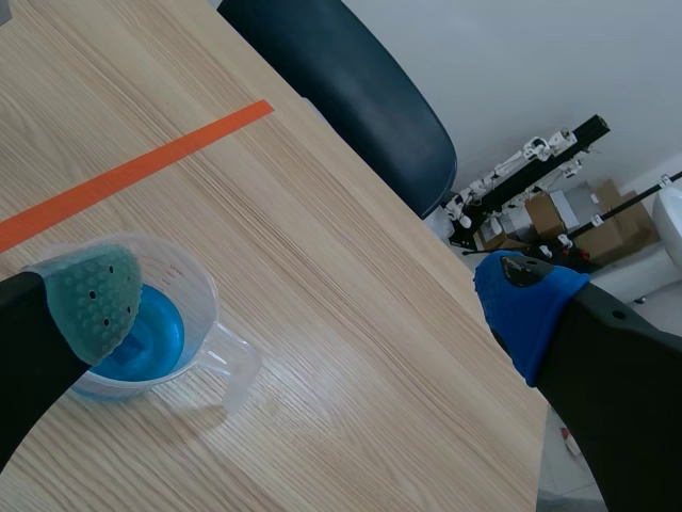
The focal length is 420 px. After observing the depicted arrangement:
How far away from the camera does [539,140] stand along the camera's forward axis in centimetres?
176.5

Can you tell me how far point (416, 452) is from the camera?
414 mm

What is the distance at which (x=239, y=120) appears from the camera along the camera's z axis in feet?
1.582

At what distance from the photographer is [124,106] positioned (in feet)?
1.311

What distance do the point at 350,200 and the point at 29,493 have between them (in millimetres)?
407

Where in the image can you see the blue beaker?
[129,341]

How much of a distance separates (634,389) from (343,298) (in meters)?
0.388

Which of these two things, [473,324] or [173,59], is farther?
[473,324]

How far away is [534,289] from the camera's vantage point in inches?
3.63

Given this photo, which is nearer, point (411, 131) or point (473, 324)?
point (473, 324)

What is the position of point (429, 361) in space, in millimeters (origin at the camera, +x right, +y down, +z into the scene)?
(96, 125, 487)

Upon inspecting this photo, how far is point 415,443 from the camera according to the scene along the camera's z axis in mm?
419

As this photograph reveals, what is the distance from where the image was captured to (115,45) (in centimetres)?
42.8

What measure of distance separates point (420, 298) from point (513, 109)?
4.956ft

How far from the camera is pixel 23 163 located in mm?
321

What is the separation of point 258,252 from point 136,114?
0.179 metres

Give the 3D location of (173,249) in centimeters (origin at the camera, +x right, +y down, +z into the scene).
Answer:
(-11.2, -0.3, 26.7)

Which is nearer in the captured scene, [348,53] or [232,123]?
[232,123]
